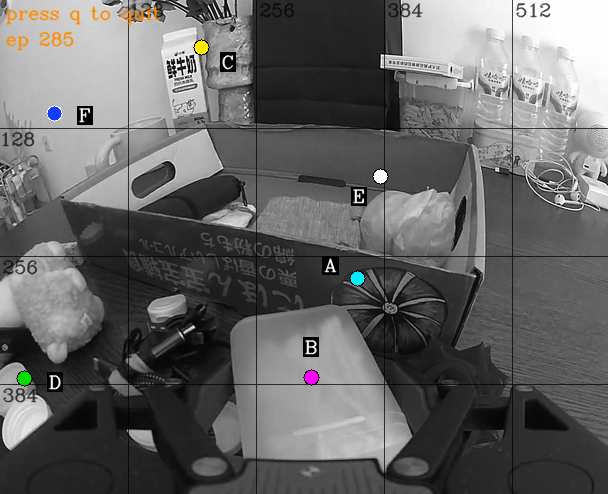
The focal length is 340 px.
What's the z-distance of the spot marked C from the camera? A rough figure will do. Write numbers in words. Twenty-three inches.
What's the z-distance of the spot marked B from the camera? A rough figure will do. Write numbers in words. Five inches.
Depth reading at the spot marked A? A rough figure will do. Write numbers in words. Six inches.
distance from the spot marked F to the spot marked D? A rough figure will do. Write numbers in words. Fifty-nine inches.
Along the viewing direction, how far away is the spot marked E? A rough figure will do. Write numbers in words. Fourteen inches.
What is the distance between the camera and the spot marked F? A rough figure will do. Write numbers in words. Forty-five inches.
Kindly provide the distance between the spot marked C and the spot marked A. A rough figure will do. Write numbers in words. Twenty-six inches.
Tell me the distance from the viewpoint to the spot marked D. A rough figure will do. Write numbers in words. Six inches.
